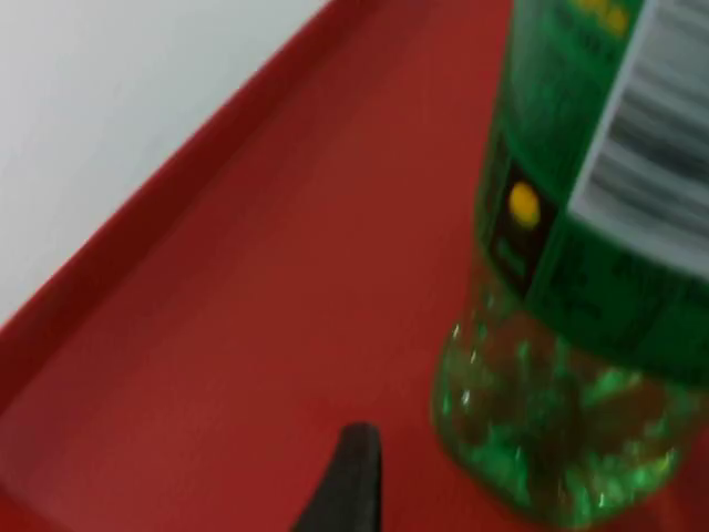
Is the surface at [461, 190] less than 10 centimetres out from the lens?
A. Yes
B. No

B

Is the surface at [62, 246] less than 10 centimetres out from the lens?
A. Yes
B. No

B

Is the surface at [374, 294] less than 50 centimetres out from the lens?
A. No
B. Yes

B

